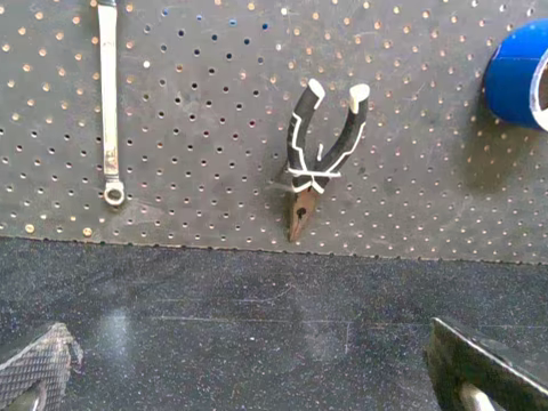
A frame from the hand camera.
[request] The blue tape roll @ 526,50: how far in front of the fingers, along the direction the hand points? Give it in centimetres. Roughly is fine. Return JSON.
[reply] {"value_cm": 25}
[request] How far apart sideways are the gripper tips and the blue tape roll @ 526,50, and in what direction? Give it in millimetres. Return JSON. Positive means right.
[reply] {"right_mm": 207}
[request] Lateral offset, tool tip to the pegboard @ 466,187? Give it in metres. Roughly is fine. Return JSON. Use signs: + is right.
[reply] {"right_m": 0.21}
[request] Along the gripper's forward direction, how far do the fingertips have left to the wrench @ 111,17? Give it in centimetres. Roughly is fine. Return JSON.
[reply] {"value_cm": 22}
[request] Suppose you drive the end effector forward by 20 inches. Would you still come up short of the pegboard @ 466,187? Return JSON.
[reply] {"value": false}
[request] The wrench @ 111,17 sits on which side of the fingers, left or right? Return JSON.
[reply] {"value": "left"}
